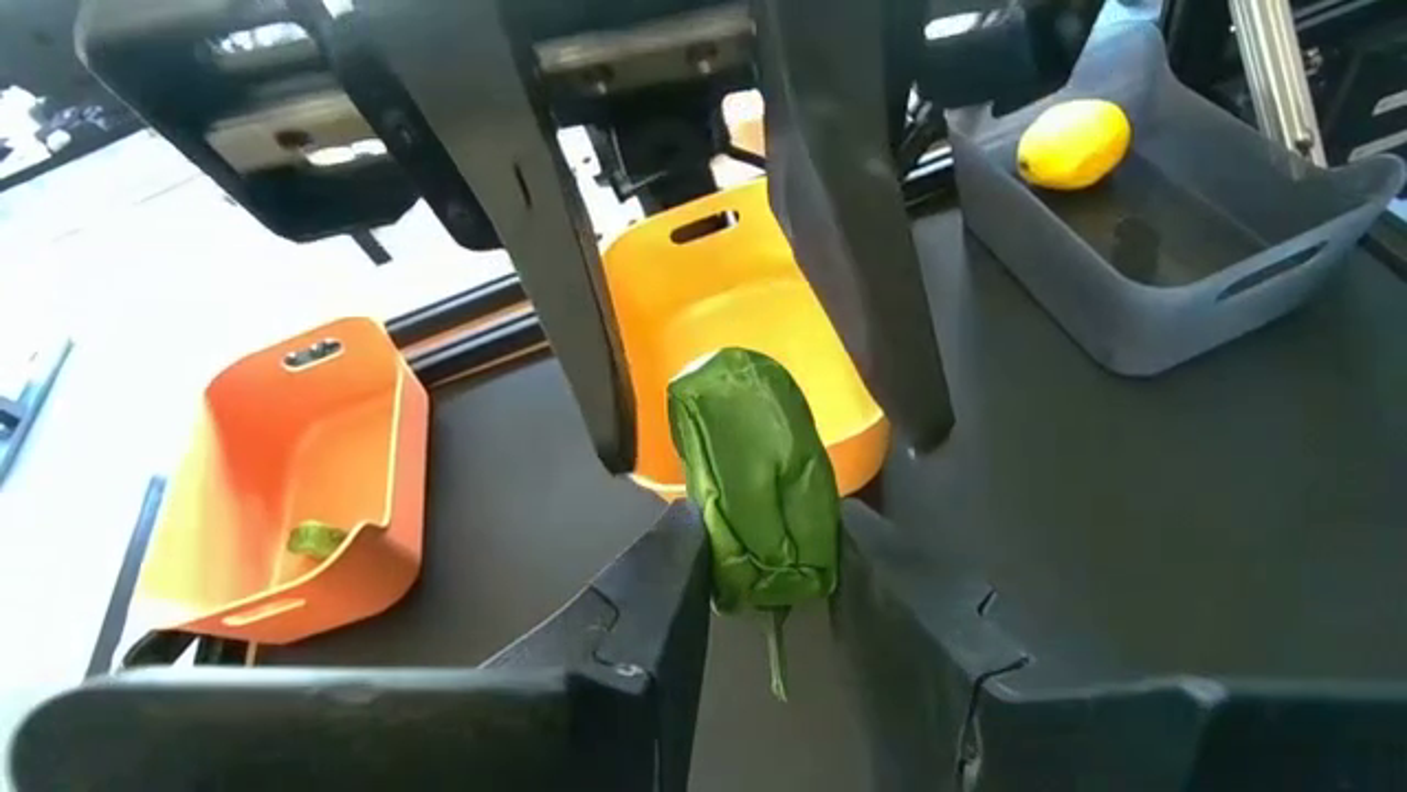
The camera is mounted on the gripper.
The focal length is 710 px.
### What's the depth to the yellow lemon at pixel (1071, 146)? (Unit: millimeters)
Around 425 millimeters.

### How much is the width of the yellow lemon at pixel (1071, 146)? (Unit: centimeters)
Around 6.3 centimeters.

